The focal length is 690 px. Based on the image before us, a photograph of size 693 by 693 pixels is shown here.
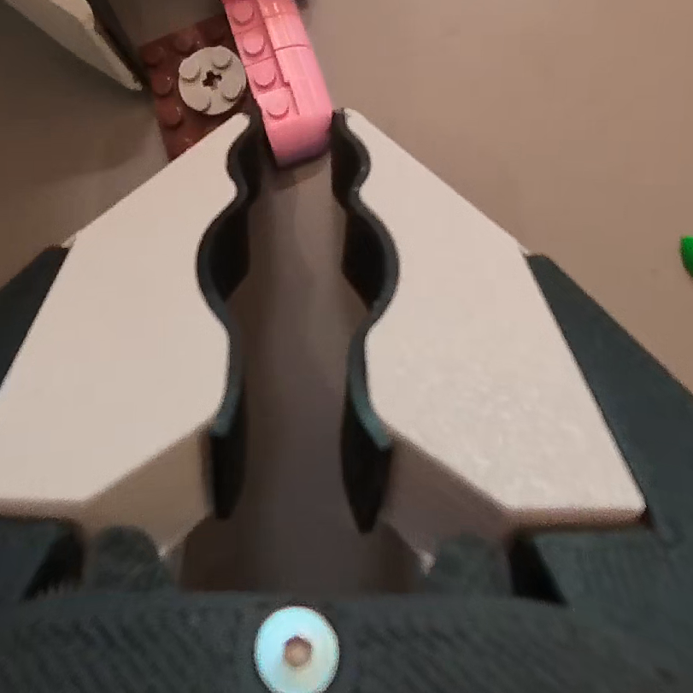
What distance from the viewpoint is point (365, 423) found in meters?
0.08

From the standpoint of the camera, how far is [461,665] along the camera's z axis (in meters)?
0.06

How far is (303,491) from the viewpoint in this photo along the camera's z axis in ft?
0.53

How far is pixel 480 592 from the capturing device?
6.4 cm
